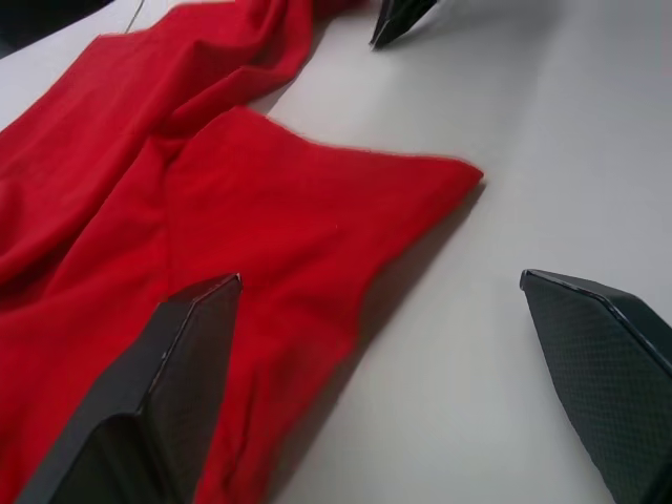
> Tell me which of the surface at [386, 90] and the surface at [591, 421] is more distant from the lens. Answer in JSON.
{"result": "surface at [386, 90]"}
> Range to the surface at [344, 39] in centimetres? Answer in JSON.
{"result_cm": 24.8}
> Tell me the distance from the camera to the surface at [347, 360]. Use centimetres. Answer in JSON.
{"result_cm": 11.1}
